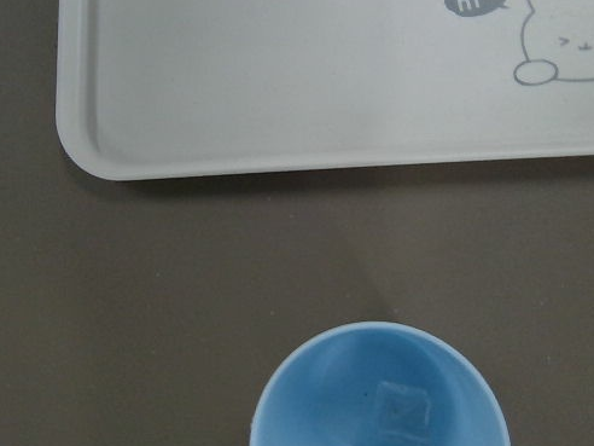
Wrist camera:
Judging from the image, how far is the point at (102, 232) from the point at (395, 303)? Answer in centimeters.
14.5 cm.
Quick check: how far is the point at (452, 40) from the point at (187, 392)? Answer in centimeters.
20.6 cm.
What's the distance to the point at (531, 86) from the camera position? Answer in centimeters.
25.5 cm.
